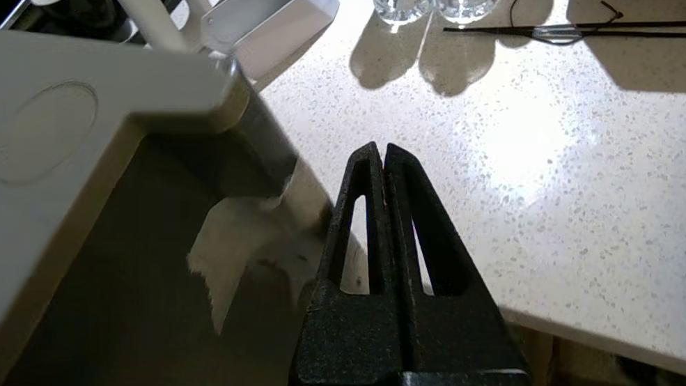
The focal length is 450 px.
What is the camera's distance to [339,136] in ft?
1.474

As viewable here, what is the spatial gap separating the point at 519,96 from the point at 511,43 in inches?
2.67

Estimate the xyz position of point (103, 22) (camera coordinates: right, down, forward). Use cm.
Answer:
(-32.3, -22.9, 58.8)

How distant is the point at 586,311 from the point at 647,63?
233 mm

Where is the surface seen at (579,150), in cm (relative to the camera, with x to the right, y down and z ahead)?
(19.5, -3.5, 37.1)

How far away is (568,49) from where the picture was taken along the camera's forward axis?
16.52 inches

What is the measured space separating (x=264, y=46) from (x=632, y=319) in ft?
1.382

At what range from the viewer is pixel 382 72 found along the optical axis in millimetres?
475

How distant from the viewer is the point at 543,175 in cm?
37.0

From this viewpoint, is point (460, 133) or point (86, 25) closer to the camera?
point (460, 133)

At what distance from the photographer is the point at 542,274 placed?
33.5cm

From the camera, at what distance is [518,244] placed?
1.148 feet

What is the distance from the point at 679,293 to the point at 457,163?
0.604 feet

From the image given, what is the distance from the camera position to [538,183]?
1.208ft

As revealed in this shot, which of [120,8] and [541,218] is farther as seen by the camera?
[120,8]

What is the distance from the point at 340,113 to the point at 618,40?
27.1 centimetres

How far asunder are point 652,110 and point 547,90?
84 mm

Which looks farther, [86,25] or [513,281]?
[86,25]

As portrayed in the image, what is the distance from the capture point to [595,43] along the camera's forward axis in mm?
415

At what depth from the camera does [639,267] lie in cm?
31.9

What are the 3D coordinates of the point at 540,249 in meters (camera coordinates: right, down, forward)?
(0.149, 0.042, 0.344)
